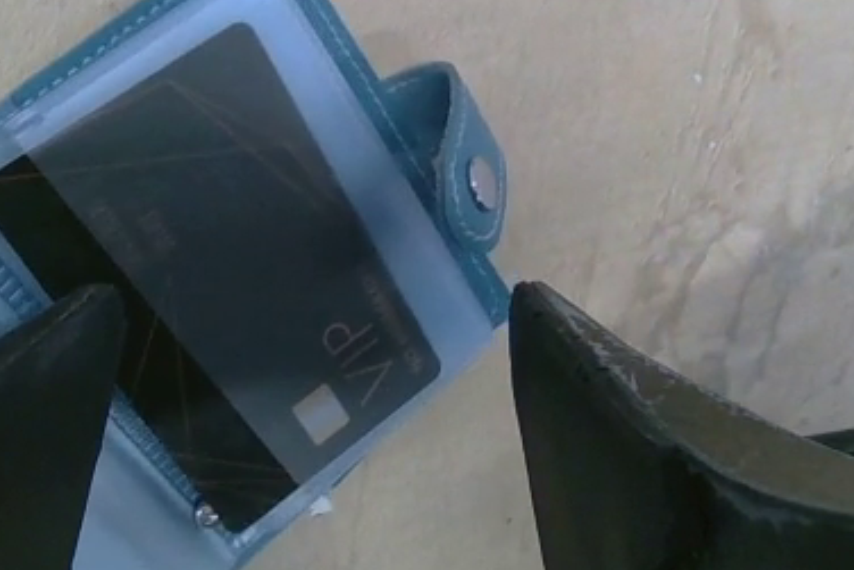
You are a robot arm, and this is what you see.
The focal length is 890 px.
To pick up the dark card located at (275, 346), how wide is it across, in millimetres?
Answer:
Approximately 47mm.
